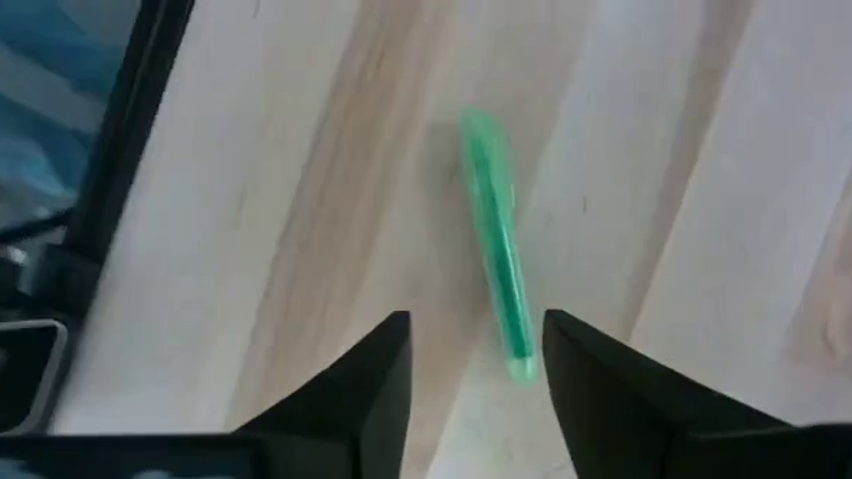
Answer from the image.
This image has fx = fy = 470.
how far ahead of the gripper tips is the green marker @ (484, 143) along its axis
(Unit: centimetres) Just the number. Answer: 6.2
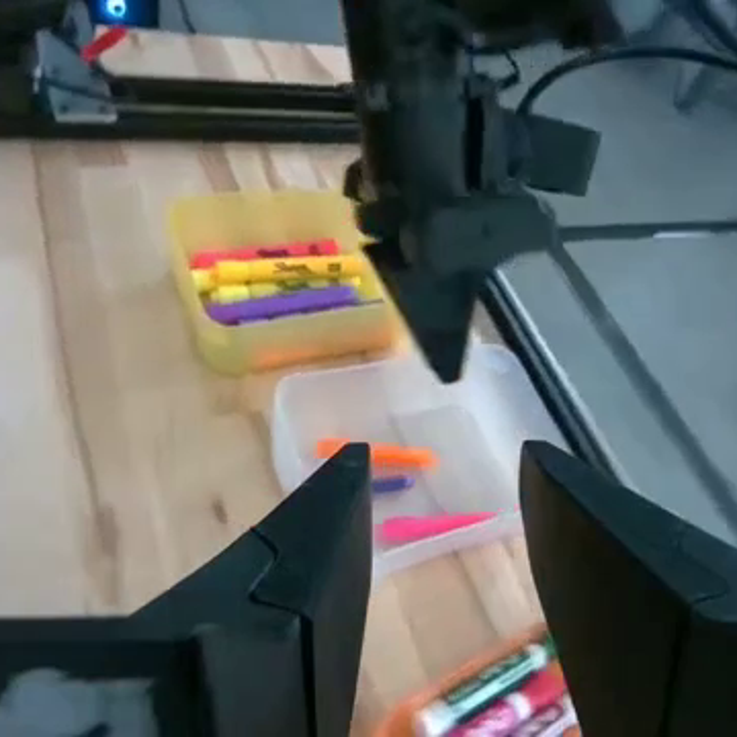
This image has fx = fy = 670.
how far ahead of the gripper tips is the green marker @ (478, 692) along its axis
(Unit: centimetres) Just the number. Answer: 20.0
